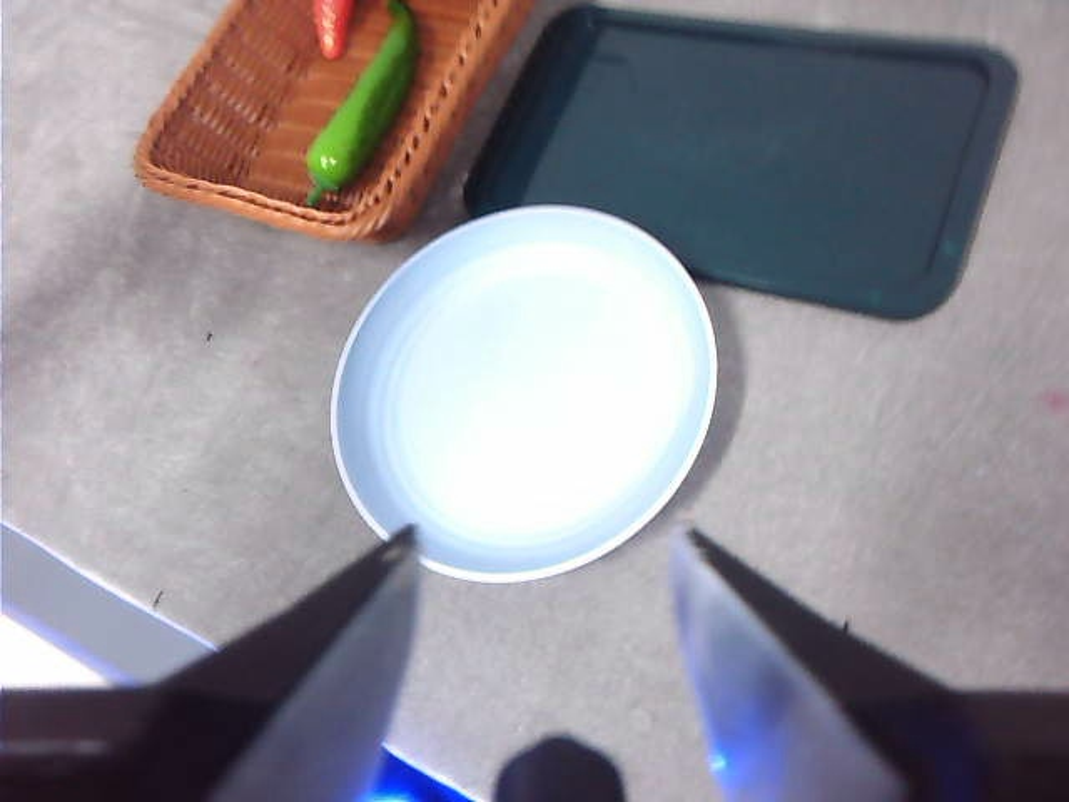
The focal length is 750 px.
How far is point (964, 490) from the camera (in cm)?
32.1
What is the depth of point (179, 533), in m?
0.421
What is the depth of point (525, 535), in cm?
36.6
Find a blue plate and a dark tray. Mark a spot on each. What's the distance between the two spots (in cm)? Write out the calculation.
Blue plate: at (526, 393), depth ≈ 39.4 cm
Dark tray: at (755, 154), depth ≈ 40.4 cm
Gap across the image ≈ 17.7 cm
Depth gap = 40.4 − 39.4 = 1.0 cm
Distance = √(gap across the image² + depth gap²) = √(17.7² + 1.0²) = 17.7 cm
